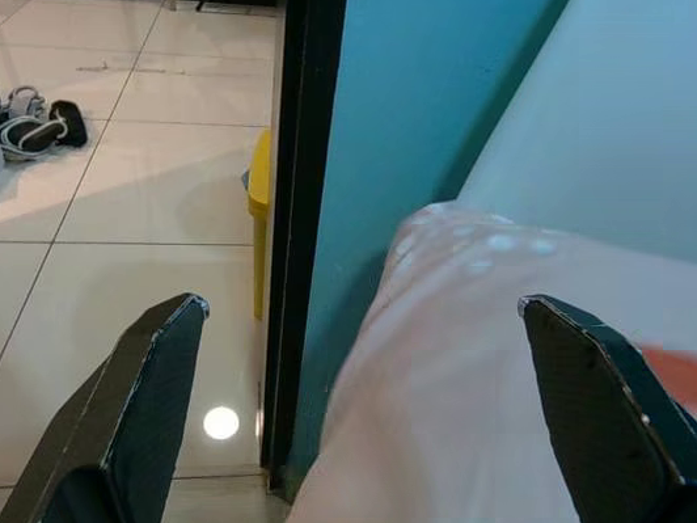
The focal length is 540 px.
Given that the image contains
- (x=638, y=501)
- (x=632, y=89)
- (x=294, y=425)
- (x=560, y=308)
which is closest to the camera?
(x=638, y=501)

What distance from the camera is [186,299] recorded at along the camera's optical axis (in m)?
0.102

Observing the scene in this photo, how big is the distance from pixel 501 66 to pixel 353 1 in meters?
0.114

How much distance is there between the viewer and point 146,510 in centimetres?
7.8

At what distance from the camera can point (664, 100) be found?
339 millimetres

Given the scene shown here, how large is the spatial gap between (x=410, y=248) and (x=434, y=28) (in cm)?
16.0

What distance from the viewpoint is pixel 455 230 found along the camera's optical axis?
1.045 ft

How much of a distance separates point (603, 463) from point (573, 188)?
31.3 cm

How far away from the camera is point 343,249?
1.594ft

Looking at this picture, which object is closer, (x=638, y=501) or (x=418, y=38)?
(x=638, y=501)

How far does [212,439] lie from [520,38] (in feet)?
2.409

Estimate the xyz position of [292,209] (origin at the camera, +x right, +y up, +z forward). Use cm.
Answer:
(-4.7, 4.4, 44.9)

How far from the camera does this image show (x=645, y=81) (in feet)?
1.092

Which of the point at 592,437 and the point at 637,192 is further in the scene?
the point at 637,192

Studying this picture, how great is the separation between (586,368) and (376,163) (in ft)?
1.159

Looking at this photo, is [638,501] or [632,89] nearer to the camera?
[638,501]

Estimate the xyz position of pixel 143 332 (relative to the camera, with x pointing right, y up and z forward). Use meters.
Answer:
(-0.033, -0.011, 0.086)

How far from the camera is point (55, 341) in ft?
3.050

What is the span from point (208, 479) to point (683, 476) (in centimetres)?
84.3

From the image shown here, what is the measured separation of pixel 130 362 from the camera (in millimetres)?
80

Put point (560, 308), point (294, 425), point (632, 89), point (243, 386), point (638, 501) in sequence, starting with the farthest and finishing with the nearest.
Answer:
point (243, 386), point (294, 425), point (632, 89), point (560, 308), point (638, 501)

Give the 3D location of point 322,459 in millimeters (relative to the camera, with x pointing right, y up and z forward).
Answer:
(-11, -82, 224)

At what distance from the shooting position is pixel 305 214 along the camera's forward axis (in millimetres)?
453
